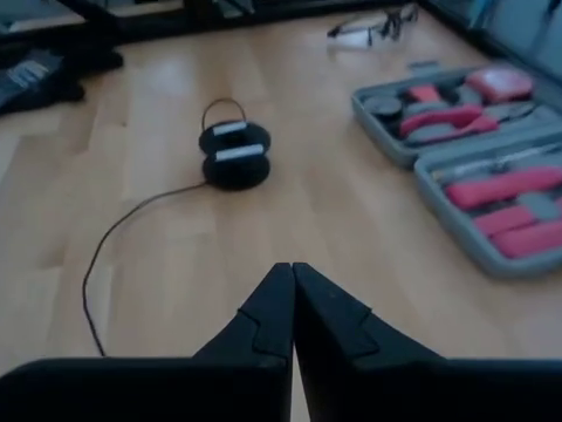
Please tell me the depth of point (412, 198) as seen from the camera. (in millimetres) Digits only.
347
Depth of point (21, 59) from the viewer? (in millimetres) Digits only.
502
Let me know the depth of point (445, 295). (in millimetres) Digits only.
280
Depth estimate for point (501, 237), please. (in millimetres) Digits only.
284
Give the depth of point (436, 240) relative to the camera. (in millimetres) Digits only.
314
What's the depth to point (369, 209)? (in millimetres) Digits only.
339
